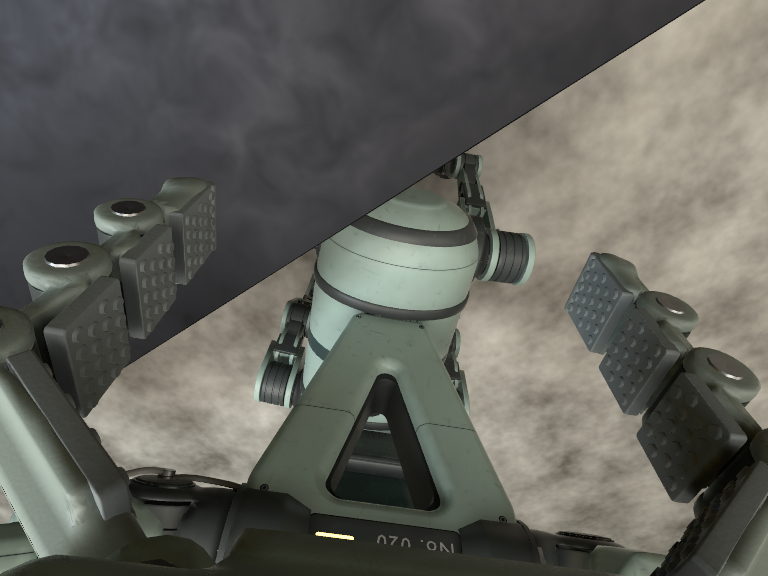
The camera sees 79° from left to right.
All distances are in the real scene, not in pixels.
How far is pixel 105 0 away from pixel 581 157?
1192 millimetres

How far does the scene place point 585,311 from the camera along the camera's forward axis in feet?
0.472

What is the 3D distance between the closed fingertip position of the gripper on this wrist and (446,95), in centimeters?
28.7

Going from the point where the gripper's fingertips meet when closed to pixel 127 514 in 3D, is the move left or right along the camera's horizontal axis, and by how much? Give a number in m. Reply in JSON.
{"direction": "left", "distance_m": 0.040}

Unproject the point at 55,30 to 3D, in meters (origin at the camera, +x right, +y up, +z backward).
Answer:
(-0.261, 0.205, -0.372)

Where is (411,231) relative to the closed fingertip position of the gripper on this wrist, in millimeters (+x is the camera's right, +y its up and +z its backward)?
(33, 68, -515)

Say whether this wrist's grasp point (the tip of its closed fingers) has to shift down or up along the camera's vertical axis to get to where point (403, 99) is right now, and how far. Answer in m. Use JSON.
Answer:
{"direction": "up", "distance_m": 0.146}

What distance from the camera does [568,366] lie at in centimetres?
168.6

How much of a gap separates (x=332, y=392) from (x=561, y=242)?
1070 mm

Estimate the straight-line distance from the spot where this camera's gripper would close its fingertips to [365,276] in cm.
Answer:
54.5

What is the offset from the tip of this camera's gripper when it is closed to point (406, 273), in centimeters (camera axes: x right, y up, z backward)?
(2.7, 0.9, -53.2)

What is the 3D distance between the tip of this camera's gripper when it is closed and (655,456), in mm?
87

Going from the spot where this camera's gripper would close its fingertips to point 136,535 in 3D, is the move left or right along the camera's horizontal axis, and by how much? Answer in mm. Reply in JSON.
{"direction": "left", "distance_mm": 38}

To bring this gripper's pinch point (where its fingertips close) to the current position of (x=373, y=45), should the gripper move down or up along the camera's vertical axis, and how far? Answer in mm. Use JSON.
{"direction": "up", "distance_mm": 180}

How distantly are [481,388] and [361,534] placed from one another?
138.9 cm

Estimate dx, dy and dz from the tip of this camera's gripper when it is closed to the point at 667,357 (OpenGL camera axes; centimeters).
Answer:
(6.0, -2.9, 4.1)

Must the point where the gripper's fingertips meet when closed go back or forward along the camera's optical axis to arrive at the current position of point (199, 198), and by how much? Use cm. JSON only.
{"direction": "back", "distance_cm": 2.1}

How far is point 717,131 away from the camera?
1.228 meters

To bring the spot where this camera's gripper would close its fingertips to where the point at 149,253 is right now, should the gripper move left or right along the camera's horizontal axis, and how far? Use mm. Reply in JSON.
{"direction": "left", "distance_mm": 58}

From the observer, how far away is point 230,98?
397 millimetres
